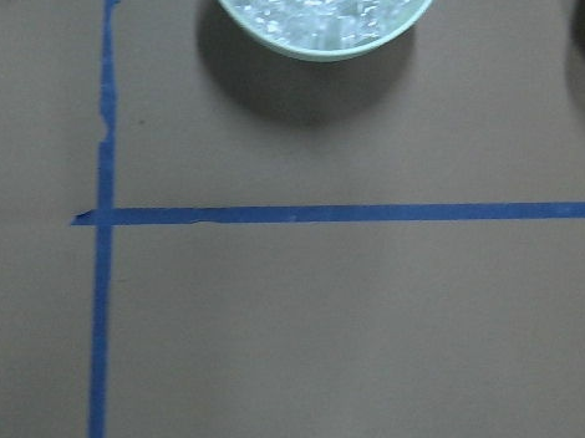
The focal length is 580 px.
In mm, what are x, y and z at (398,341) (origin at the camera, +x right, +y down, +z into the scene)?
(64, 74, 347)

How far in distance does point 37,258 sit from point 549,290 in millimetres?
308

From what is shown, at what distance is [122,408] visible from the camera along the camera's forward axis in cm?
33.7

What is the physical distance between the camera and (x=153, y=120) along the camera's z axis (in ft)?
1.14

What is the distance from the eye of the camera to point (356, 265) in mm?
349

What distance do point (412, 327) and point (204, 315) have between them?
12.5 centimetres

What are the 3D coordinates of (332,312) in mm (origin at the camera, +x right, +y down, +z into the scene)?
(24, 56, 346)

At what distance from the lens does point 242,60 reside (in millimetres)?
354

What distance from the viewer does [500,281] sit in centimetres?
35.2

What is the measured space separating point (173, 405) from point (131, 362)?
35 mm

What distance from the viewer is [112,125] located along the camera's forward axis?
0.35 metres

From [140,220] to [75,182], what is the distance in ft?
0.15

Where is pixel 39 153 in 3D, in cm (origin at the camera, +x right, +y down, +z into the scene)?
(-15.2, -3.9, 34.4)

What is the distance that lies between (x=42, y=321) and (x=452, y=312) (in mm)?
243

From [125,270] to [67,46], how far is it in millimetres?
141

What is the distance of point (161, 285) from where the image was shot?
1.124 ft

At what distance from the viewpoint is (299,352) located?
13.54 inches

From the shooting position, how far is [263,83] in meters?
0.35
